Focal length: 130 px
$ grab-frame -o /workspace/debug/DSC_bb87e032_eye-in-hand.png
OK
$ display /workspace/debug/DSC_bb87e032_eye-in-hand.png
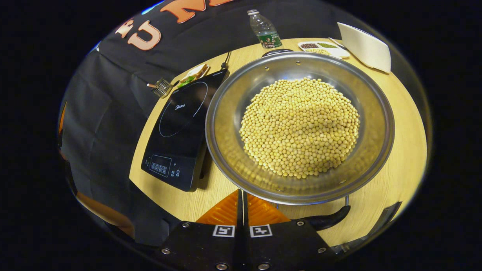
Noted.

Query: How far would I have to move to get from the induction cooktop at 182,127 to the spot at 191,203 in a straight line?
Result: ~18.1 centimeters.
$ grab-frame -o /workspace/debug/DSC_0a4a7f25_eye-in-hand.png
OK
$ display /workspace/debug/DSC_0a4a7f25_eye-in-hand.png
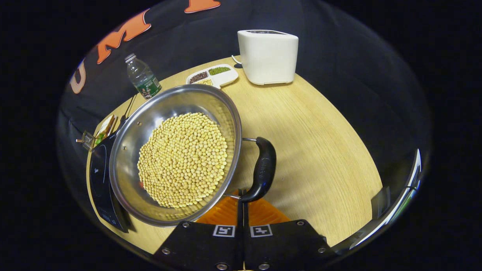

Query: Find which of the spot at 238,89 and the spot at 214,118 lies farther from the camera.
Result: The spot at 238,89.
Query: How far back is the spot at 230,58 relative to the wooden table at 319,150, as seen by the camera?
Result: ~28.0 centimeters.
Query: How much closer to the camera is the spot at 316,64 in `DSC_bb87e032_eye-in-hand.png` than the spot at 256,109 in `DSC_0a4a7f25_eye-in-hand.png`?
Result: 8.9 centimeters.
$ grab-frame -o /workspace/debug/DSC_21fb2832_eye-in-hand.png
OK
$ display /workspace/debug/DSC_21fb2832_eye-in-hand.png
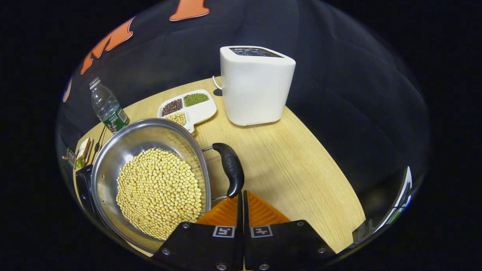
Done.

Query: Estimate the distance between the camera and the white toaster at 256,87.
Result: ~18.0 centimeters.
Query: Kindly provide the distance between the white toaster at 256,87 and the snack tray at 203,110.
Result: ~15.2 centimeters.
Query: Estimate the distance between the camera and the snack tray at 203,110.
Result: ~28.1 centimeters.
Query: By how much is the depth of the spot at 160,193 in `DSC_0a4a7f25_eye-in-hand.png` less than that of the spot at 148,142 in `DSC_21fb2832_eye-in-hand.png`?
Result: 5.7 centimeters.
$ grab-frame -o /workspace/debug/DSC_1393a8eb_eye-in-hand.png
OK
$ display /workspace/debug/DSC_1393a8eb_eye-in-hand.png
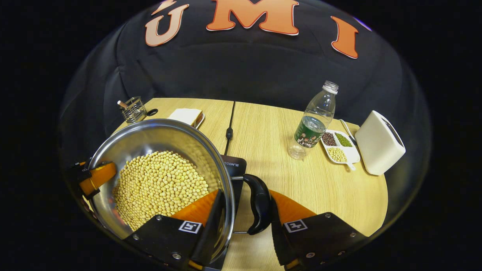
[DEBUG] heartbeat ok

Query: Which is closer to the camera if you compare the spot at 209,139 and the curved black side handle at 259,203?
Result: The curved black side handle at 259,203.
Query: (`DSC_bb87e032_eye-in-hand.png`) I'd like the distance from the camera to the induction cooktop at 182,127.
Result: ~24.7 centimeters.
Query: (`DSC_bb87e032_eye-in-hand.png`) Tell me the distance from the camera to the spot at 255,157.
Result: ~18.2 centimeters.
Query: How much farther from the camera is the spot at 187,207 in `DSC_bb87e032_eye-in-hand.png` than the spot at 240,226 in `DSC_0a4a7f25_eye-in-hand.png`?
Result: 13.1 centimeters.
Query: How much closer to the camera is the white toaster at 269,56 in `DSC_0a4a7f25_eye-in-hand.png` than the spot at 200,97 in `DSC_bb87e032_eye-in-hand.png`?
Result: 6.7 centimeters.
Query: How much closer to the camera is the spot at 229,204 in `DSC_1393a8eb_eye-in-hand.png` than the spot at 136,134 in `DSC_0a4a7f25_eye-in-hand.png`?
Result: 10.5 centimeters.
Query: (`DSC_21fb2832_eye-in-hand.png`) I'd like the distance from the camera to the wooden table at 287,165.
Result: ~19.9 centimeters.
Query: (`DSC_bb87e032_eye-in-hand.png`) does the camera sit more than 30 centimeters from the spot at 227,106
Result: No.
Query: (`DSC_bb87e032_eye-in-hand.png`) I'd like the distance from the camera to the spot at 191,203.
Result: ~20.1 centimeters.
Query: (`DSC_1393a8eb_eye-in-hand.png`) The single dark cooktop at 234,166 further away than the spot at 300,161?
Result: No.
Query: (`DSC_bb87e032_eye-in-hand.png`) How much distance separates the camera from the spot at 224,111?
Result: ~20.3 centimeters.
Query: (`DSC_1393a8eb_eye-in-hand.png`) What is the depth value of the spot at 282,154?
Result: ~31.8 centimeters.
